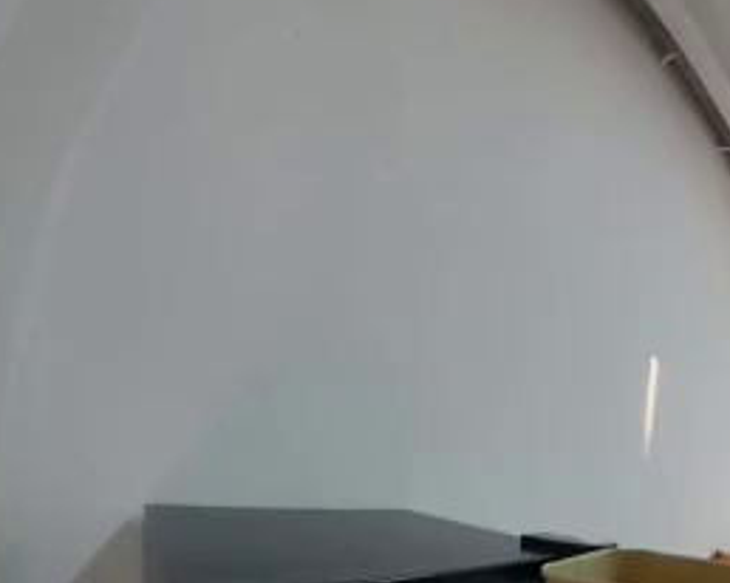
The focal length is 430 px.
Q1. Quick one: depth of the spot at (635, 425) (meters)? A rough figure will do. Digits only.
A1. 0.96

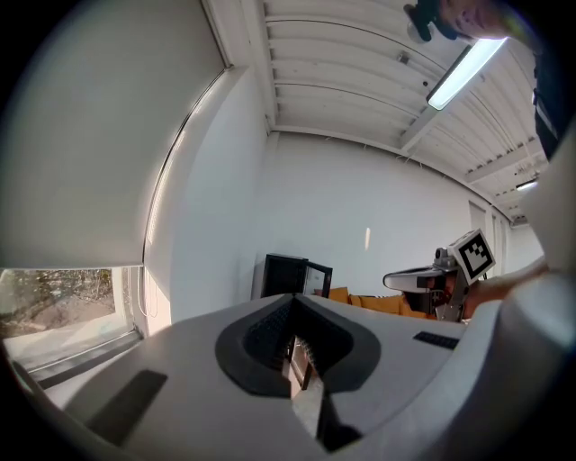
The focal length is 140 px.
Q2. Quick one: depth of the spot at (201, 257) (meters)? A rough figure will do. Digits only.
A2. 0.77

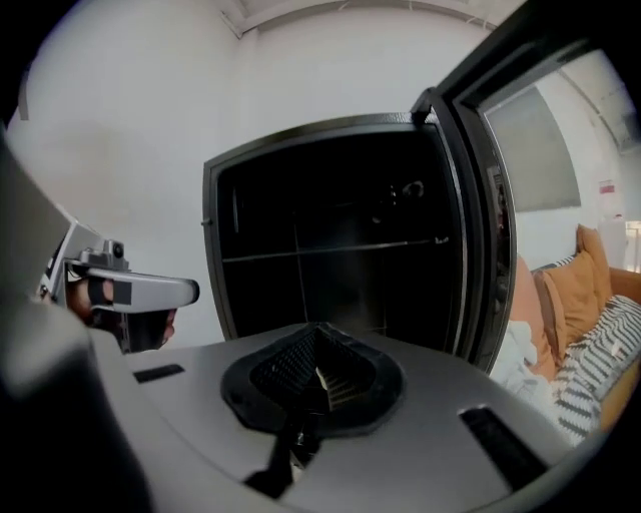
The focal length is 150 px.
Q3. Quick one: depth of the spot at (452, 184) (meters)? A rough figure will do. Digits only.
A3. 0.14

